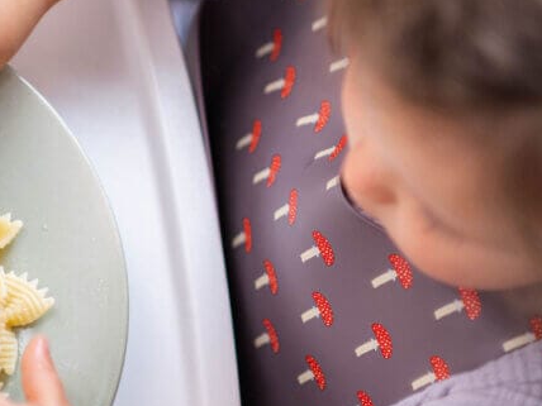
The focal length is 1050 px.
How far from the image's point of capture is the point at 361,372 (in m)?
0.73

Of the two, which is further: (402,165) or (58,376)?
(58,376)

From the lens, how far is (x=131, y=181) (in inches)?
27.4

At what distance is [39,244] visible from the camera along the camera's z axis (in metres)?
0.62

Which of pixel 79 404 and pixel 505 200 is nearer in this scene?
pixel 505 200

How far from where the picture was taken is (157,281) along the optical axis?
0.69 metres

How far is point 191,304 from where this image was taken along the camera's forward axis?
684 millimetres

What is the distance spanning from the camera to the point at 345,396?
0.74m

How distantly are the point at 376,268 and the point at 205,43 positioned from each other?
28 cm

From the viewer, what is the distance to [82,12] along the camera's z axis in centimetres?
72

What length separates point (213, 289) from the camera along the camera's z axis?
2.27ft

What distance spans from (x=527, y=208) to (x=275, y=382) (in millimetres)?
332

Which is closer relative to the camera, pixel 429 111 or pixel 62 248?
pixel 429 111

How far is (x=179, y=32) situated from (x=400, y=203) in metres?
0.38

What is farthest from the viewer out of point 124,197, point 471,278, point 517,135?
point 124,197

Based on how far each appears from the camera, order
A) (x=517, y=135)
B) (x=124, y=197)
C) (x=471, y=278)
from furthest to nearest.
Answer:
(x=124, y=197) > (x=471, y=278) > (x=517, y=135)

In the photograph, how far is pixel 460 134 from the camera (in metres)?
0.47

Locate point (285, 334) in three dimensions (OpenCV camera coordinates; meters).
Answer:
(0.01, 0.10, 0.76)

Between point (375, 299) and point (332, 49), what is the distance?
175 millimetres

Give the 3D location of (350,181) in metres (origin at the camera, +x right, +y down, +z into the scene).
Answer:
(0.04, -0.01, 0.57)

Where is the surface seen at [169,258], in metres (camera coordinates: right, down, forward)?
(-0.07, 0.04, 0.69)

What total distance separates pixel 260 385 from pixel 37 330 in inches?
8.9

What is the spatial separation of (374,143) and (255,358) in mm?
296
